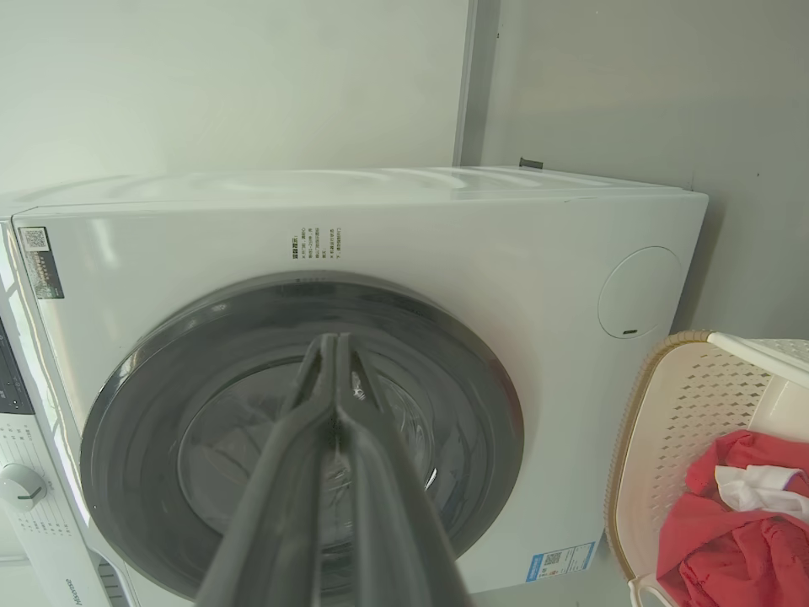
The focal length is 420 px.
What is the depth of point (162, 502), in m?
0.476
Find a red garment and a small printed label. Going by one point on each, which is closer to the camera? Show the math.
Red garment: at (742, 559), depth: about 34.1 cm
Small printed label: at (562, 561), depth: about 65.4 cm
Comparison: 34.1 < 65.4
Closer to the camera: red garment
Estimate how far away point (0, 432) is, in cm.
48.7
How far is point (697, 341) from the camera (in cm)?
33.5
